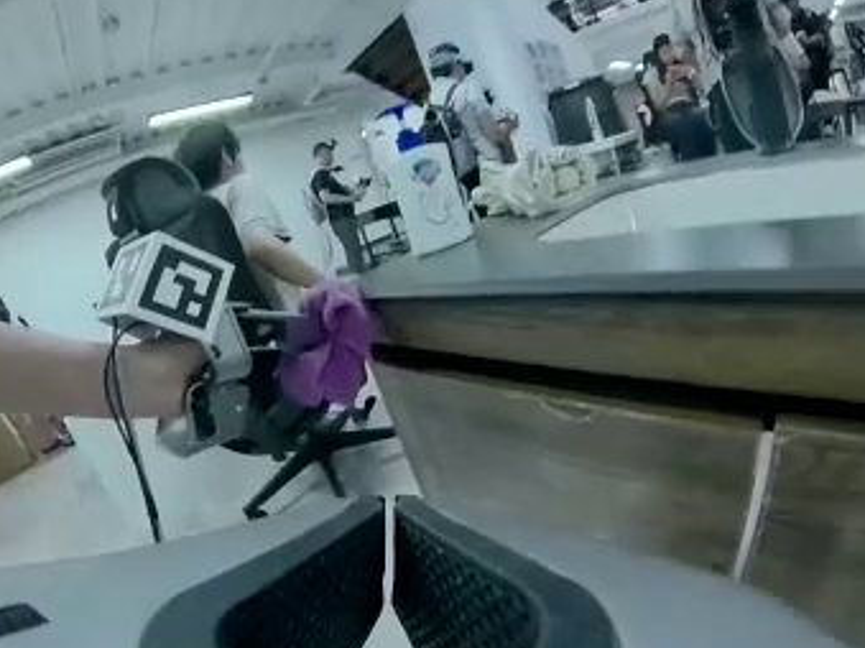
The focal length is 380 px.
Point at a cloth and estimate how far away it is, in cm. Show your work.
Pixel: (327, 340)
Opposite edges: (315, 406), (340, 281)
Span in the image = √((340 − 315)² + (406 − 281)²) = 127 px
True span ≈ 13.1 cm
Depth = focal length × true span / span in the image = 380 × 13.1 / 127 = 39.2 cm
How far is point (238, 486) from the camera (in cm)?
143.8
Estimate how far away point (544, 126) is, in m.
2.813
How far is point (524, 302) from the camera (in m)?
0.253
